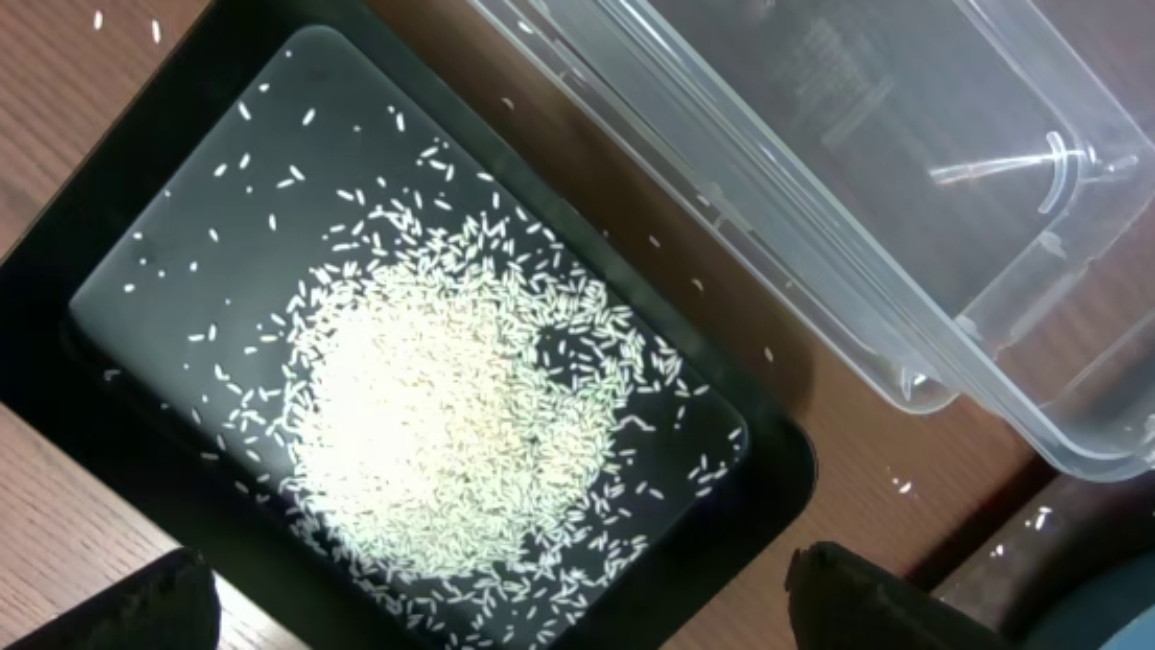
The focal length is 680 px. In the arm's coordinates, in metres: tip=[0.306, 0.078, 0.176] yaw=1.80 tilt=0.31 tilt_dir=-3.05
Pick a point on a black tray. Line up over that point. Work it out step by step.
Black tray: pixel (40, 350)
Where the gripper would land: (475, 358)
Error right in the picture ≈ -0.168 m
Error up in the picture ≈ 0.004 m
Picture right, in the arm's axes = (cos(yaw), sin(yaw)) = (cos(1.80), sin(1.80)) = (-0.227, 0.974)
Picture up, in the arm's axes = (-sin(yaw), cos(yaw)) = (-0.974, -0.227)
Move = error right * picture right + error up * picture up = -0.168 * (-0.227, 0.974) + 0.004 * (-0.974, -0.227) = (0.034, -0.165) m
New position = tip + move = (0.306, 0.078) + (0.034, -0.165) = (0.340, -0.087) m
Distance to move = sqrt(0.034^2 + (-0.165)^2) = 0.168 m
Lined up before the move (within 0.02 m)? 0.168 >= 0.02, so no
